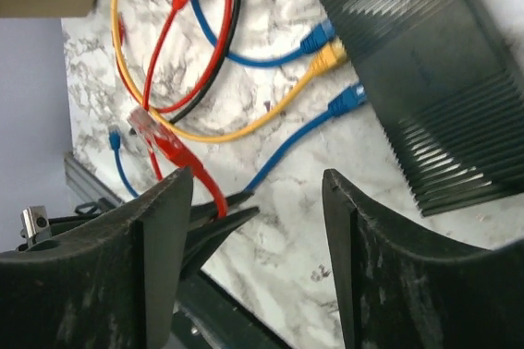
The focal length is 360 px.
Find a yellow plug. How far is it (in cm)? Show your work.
Location: (331, 55)
Endpoints: (321, 49), (331, 69)
Size in the image = sqrt((331 - 321)^2 + (69 - 49)^2) = 22 px
Real size ≈ 1.4 cm
Distance from the camera = focal length * real size / size in the image = 360 * 1.4 / 22 = 22.9 cm
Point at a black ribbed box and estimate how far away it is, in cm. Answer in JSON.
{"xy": [473, 138], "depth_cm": 16.3}
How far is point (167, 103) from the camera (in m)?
0.406
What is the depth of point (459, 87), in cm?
16.4
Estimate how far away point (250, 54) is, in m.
0.297
